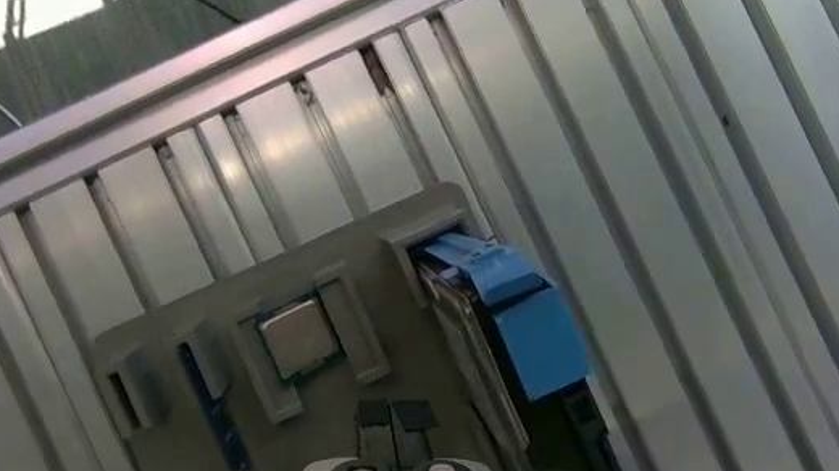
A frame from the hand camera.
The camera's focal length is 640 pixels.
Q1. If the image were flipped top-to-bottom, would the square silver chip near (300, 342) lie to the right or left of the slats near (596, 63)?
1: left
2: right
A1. 1

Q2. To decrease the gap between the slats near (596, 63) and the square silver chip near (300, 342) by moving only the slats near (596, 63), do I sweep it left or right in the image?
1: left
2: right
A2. 1

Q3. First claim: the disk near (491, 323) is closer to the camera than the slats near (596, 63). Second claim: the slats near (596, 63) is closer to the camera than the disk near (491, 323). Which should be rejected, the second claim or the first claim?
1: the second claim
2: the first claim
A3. 1

